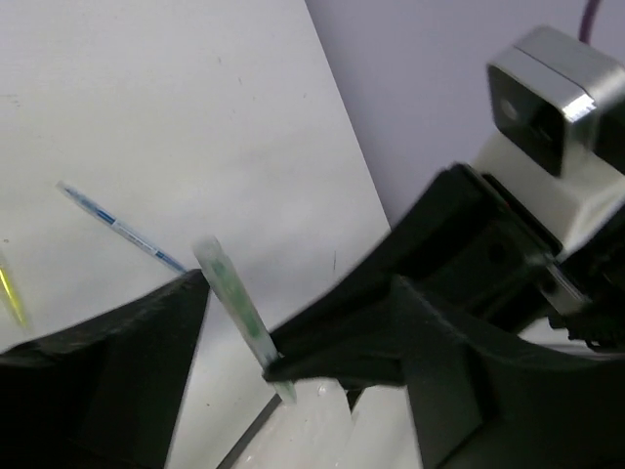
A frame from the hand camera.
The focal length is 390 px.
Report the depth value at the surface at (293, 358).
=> 6.7 inches
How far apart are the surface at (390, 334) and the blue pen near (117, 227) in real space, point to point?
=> 11.2 inches
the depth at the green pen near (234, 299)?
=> 5.1 inches
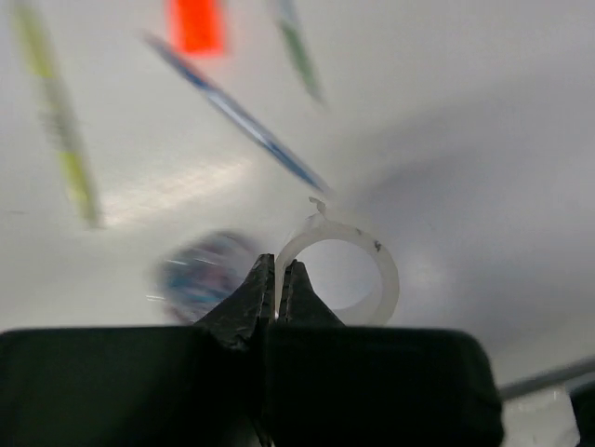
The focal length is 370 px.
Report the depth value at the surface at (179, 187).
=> 9.7 inches
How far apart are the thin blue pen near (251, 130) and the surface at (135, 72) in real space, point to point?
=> 3.3 inches
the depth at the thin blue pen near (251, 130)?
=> 9.5 inches
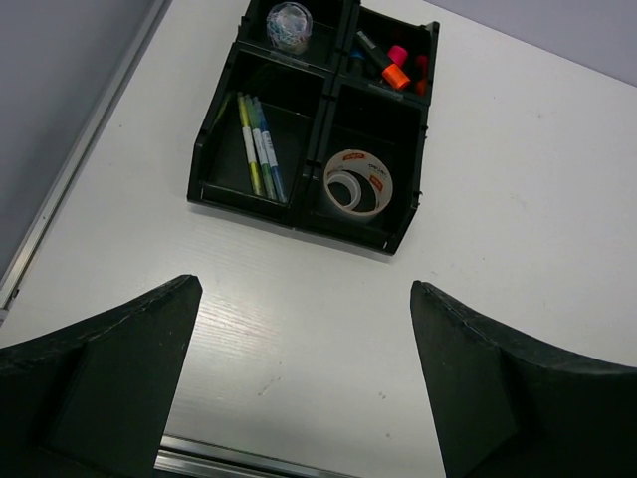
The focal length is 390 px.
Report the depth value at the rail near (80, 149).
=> 17.4 inches
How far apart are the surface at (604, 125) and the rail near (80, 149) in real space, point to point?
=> 30.4 inches
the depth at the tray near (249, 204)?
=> 16.7 inches
